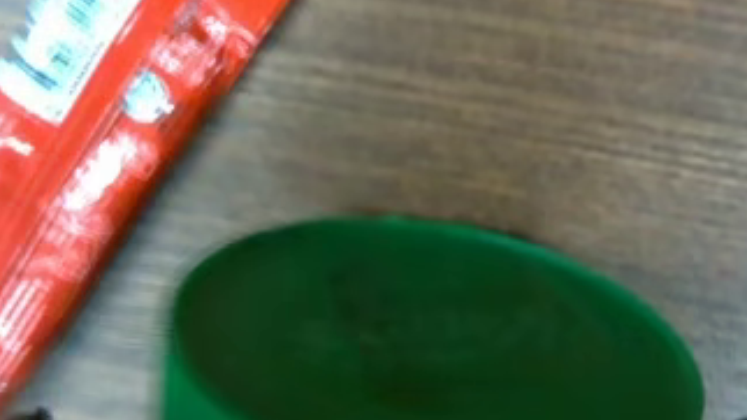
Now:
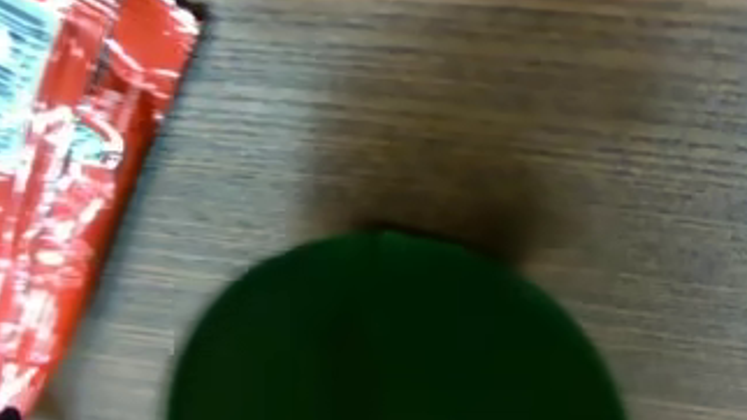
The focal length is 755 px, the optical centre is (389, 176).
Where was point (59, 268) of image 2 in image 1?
[63, 250]
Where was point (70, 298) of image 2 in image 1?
[61, 296]
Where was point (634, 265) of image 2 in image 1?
[675, 290]
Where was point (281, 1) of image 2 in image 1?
out of view
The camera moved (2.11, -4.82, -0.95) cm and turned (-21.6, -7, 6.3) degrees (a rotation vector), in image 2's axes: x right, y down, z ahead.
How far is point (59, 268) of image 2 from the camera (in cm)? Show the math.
Match in image 1: (63, 250)
Lens distortion: small
With the camera's turn undone = (63, 250) rotated by (21.6, 7, -6.3) degrees = (155, -7)
Parallax in y = -7 - 268 = -275 px
Pixels from centre = -7 - 176 = -183 px
Depth = (focal length · move down - pixels from centre · move ahead) / parallax = (755 · (-4.82) - (-183) · (-0.95)) / (-275) = (-3639.1 - 173.85) / (-275) = -3812.95 / (-275) = 13.9 cm
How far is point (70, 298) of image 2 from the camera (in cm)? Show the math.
Match in image 1: (61, 296)
Lens distortion: small
With the camera's turn undone = (61, 296) rotated by (21.6, 7, -6.3) degrees = (164, 38)
Parallax in y = 38 - 298 = -260 px
Pixels from centre = 38 - 176 = -138 px
Depth = (focal length · move down - pixels from centre · move ahead) / parallax = (755 · (-4.82) - (-138) · (-0.95)) / (-260) = (-3639.1 - 131.1) / (-260) = -3770.2 / (-260) = 14.5 cm
